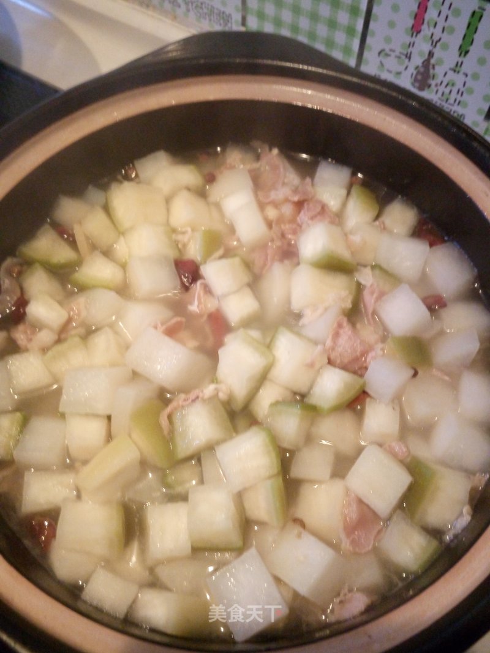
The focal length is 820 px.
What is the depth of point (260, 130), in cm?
42.5
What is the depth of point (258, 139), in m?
0.43
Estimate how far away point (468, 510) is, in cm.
34.3
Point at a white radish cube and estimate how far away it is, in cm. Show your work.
Pixel: (247, 595)
Edges: (233, 560), (261, 630)
Apparent span = sqrt((261 - 233)**2 + (630 - 560)**2) = 75 px
Real span ~ 3.0 cm
Distance = focal length * real span / apparent span = 820 * 3.0 / 75 = 32.8 cm
